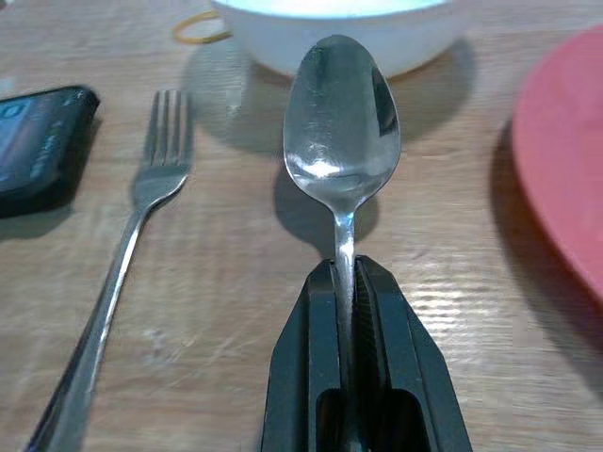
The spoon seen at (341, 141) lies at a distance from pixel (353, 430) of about 8 centimetres.
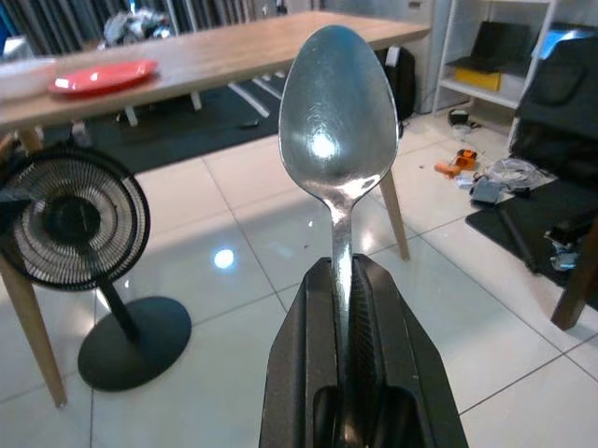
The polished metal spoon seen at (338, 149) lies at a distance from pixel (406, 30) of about 83 centimetres.
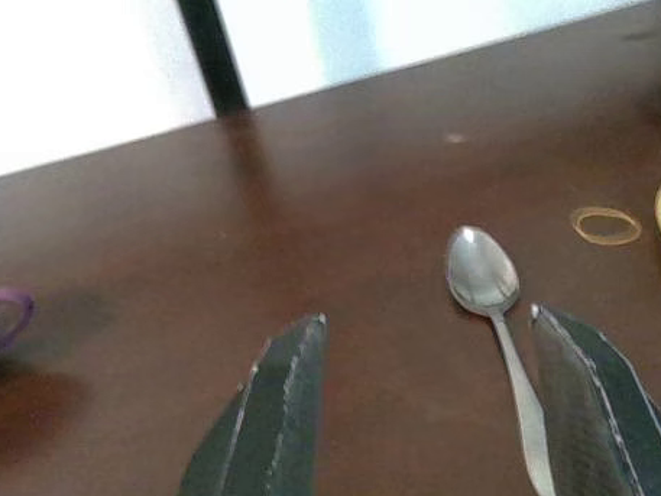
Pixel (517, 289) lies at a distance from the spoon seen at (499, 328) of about 3 centimetres.
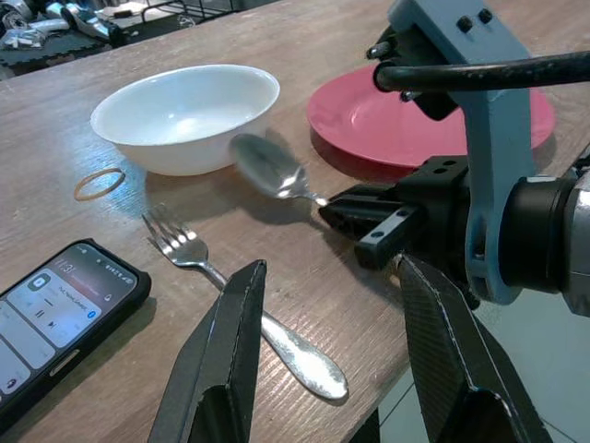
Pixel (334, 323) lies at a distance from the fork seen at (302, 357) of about 3 centimetres.
